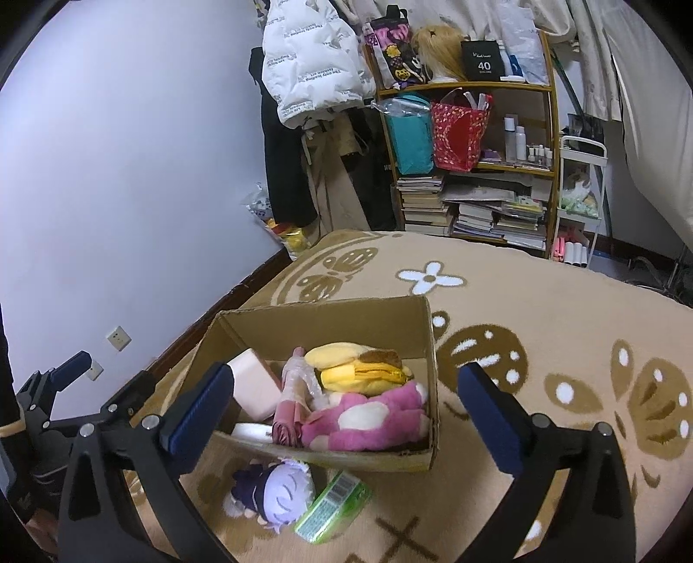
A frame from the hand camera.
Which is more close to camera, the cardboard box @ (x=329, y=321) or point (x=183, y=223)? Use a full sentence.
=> Between the cardboard box @ (x=329, y=321) and point (x=183, y=223), the one closer to the camera is the cardboard box @ (x=329, y=321).
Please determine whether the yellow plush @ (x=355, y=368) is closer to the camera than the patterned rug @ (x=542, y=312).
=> yes
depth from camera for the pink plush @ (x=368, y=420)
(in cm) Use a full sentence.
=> Seen from the camera, the pink plush @ (x=368, y=420) lies at a depth of 20.2 centimetres.
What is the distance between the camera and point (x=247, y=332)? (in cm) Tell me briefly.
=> The camera sees point (x=247, y=332) at a depth of 32.0 centimetres.
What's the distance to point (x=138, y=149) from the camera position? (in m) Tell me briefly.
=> Point (x=138, y=149) has a depth from the camera of 0.719 metres.
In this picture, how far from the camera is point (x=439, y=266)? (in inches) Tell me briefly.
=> The distance from the camera to point (x=439, y=266) is 17.8 inches.
